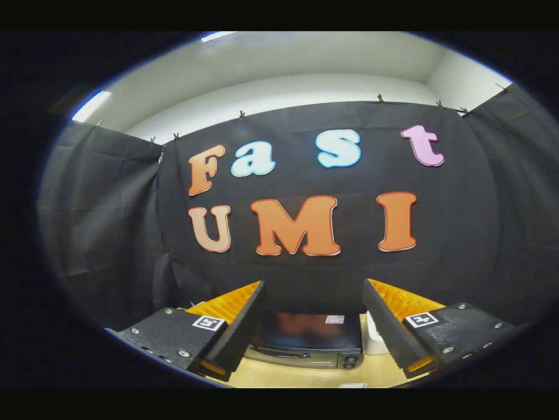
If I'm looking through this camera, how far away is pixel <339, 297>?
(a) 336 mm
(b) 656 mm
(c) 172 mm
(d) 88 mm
b

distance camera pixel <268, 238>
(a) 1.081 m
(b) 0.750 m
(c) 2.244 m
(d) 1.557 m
b

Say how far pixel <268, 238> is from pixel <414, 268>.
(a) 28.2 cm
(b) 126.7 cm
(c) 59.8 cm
c

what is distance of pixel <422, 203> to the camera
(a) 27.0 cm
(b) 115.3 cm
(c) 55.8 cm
c

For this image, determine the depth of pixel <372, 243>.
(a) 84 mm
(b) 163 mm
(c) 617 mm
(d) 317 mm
c

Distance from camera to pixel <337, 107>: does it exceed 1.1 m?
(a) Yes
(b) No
b

